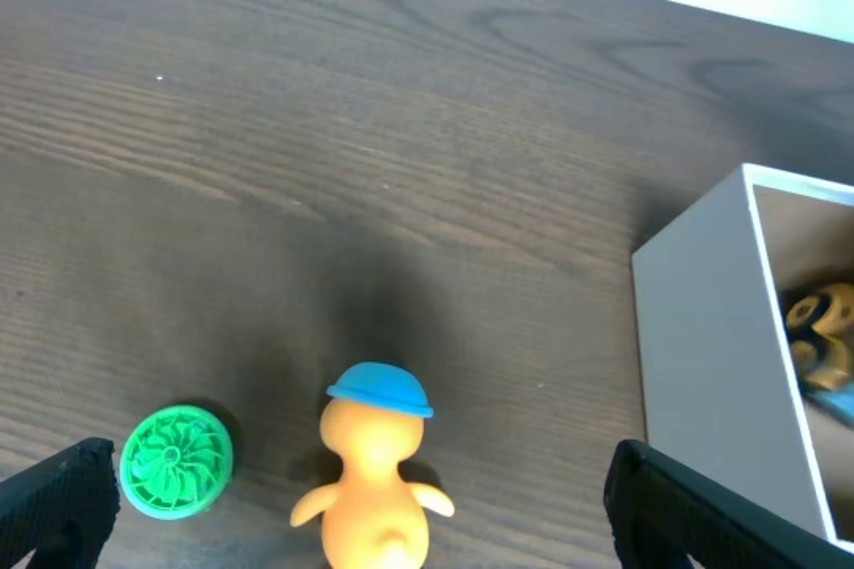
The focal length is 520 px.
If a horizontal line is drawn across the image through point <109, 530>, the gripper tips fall above it.
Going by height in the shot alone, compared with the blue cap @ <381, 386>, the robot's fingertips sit lower.
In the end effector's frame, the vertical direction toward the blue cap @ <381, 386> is down.
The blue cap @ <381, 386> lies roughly 15.6 cm from the fingertips.
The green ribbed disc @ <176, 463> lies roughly 17.5 cm from the fingertips.
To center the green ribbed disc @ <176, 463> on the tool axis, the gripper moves 8.3 cm to the left and 10.9 cm down.
